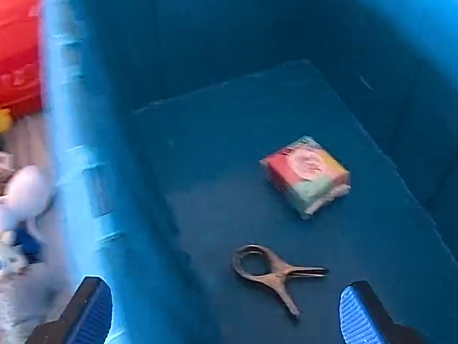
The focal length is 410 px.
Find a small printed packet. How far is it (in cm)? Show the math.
Position in the image: (307, 177)
Endpoints: (289, 145), (327, 204)
Span in the image = sqrt((327 - 289)^2 + (204 - 145)^2) = 70 px
Real span: about 8.5 cm
Depth = focal length * real span / span in the image = 410 * 8.5 / 70 = 49.8 cm
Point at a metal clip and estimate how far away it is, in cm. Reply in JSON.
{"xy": [274, 272], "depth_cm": 43.3}
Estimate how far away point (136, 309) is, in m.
0.15
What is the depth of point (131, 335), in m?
0.14
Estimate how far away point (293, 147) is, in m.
0.49
